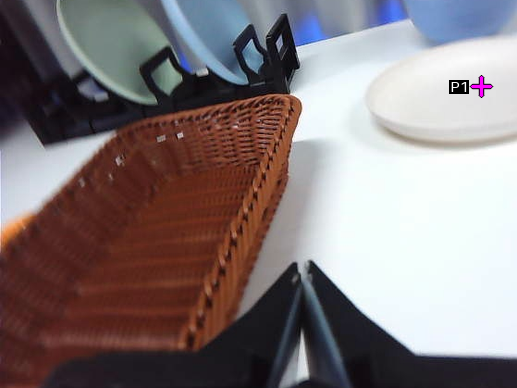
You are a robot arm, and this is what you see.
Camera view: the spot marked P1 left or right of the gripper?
right
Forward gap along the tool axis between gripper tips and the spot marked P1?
13.4 inches
